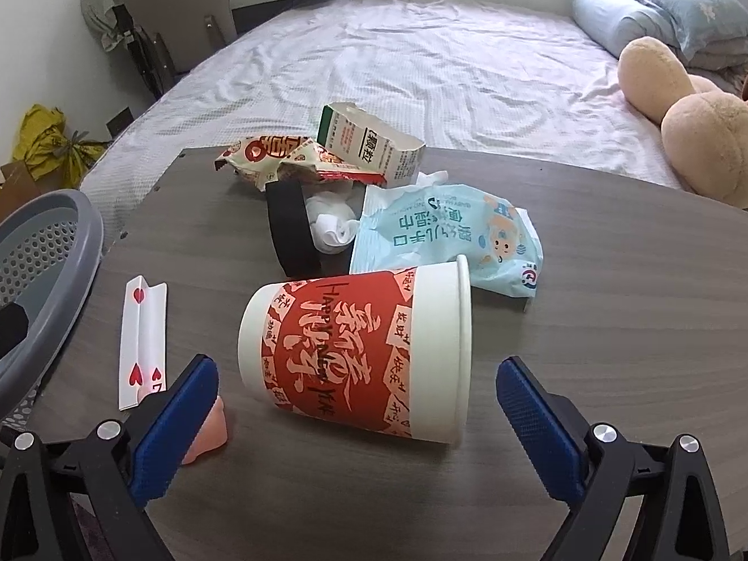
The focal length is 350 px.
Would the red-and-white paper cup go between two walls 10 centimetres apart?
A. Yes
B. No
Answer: A
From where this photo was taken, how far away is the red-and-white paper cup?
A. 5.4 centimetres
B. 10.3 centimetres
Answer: B
